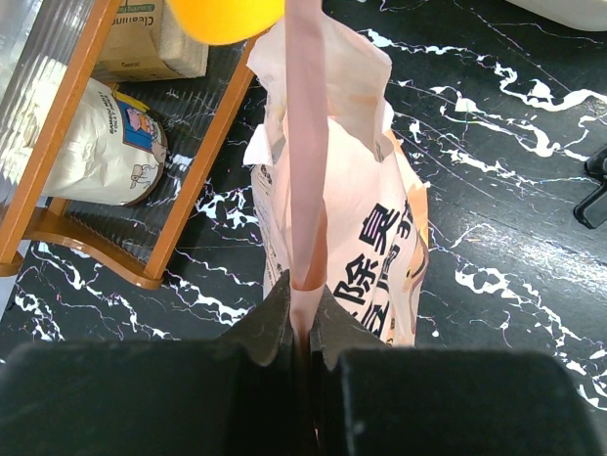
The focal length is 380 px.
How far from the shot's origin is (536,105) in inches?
13.03

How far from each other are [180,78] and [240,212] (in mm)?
182

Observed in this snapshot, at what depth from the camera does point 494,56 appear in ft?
1.131

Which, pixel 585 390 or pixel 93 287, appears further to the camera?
pixel 93 287

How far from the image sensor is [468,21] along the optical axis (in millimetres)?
354

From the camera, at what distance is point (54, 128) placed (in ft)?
0.957

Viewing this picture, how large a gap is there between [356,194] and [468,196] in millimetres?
225

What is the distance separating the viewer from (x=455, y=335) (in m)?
0.338

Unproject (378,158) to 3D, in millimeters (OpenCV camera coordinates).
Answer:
(31, -29, 158)

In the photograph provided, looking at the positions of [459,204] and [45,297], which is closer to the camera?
[459,204]

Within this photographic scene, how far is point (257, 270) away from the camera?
1.323ft

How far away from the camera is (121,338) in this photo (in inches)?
17.83

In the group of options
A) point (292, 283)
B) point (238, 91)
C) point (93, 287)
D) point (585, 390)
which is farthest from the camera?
point (93, 287)

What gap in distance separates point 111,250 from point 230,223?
14.8 cm

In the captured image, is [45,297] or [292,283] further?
[45,297]

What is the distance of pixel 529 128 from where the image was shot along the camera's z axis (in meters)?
0.331

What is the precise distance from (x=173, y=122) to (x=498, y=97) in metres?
0.348

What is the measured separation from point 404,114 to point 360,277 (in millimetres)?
242

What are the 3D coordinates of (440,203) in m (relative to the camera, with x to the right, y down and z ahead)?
(0.126, -0.023, 0.350)

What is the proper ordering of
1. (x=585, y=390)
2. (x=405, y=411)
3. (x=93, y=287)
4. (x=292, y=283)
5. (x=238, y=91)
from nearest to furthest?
(x=405, y=411) < (x=292, y=283) < (x=585, y=390) < (x=238, y=91) < (x=93, y=287)

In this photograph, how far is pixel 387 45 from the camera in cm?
37.7

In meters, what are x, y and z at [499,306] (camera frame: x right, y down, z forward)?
(0.171, 0.069, 0.328)

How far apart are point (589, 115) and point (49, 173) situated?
0.456 meters
